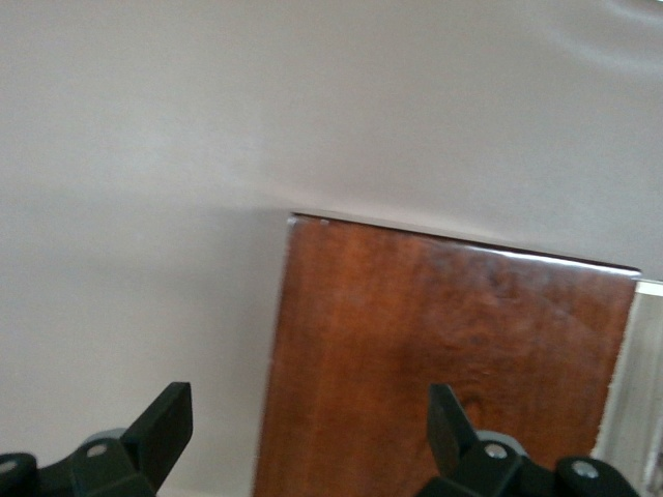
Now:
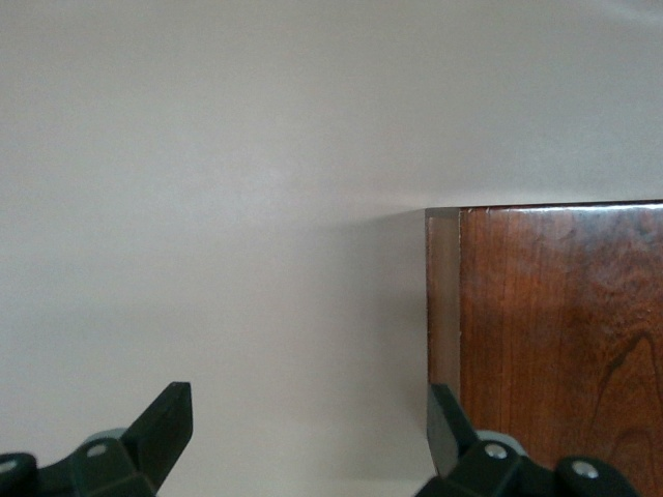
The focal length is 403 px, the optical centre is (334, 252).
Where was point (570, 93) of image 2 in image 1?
[491, 114]
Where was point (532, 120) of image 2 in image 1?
[447, 135]
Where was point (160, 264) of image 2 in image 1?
[5, 212]
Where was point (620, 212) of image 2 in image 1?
[474, 255]
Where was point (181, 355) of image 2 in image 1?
[15, 321]
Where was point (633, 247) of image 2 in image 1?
[481, 299]
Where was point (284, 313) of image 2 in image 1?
[140, 294]
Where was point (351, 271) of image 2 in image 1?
[222, 262]
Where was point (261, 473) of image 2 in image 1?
hidden
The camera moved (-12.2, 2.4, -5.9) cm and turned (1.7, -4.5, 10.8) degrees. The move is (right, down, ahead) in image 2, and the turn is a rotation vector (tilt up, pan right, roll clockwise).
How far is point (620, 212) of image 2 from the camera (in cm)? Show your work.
In image 1: (474, 255)
Lens distortion: small
With the camera's turn undone = (474, 255) rotated by (-1.7, 4.5, -10.8) degrees = (509, 237)
Disparity in x = 509 − 620 = -111 px
Pixels from centre = 509 − 334 = 175 px
Depth = (focal length × move right − pixels from centre × move ahead) ÷ disparity = (403 × (-12.2) − 175 × (-5.9)) ÷ (-111) = (-4916.6 − (-1032.5)) ÷ (-111) = -3884.1 ÷ (-111) = 35.0 cm
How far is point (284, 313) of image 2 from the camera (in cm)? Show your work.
In image 1: (140, 294)
Lens distortion: small
With the camera's turn undone = (140, 294) rotated by (-1.7, 4.5, -10.8) degrees = (189, 336)
Disparity in x = 189 − 284 = -95 px
Pixels from centre = 189 − 334 = -145 px
Depth = (focal length × move right − pixels from centre × move ahead) ÷ disparity = (403 × (-12.2) − (-145) × (-5.9)) ÷ (-95) = (-4916.6 − 855.5) ÷ (-95) = -5772.1 ÷ (-95) = 60.8 cm
